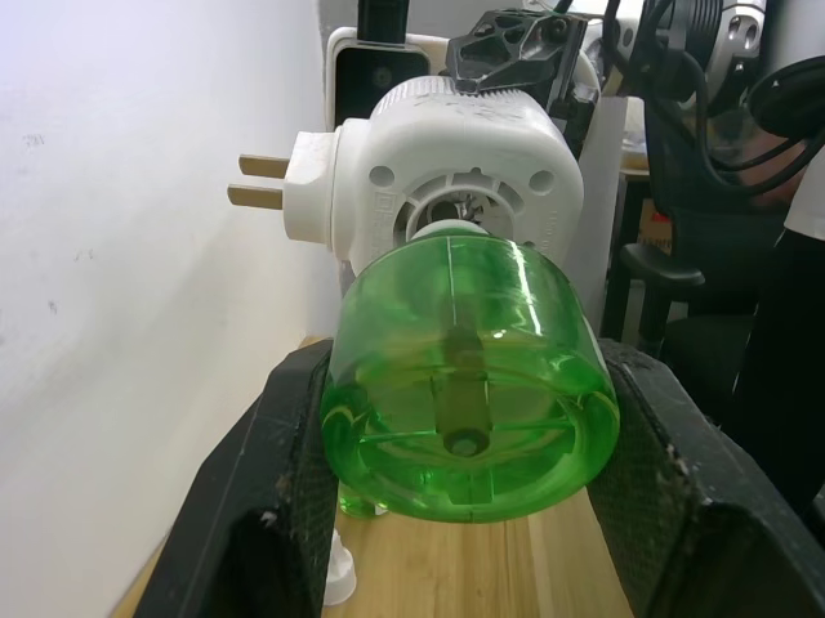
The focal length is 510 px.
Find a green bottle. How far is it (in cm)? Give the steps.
Position in the image: (471, 411)
Endpoints: (332, 354), (616, 406)
Size in the image = √((616 − 332)² + (406 − 354)²) = 289 px
True size ≈ 4.0 cm
Depth = focal length × true size ÷ size in the image = 510 × 4.0 ÷ 289 = 7.1 cm
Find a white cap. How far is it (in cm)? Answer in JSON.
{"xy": [339, 591], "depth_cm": 26.3}
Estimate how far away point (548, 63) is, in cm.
15.0
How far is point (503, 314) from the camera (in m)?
0.068
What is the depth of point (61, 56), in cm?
24.4
